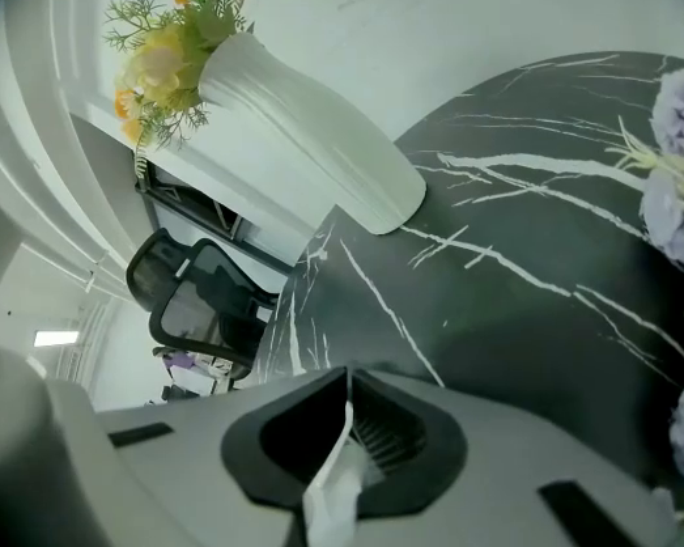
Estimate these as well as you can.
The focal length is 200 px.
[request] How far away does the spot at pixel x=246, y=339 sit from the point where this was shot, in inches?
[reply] 30.7 in
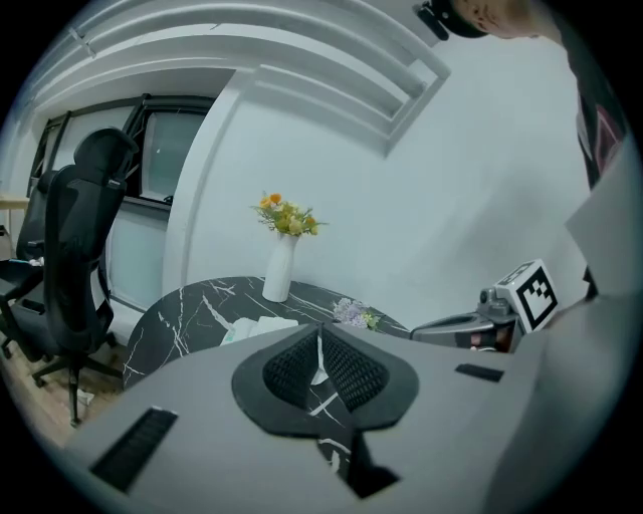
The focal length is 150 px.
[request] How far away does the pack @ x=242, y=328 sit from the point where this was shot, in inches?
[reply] 9.9 in
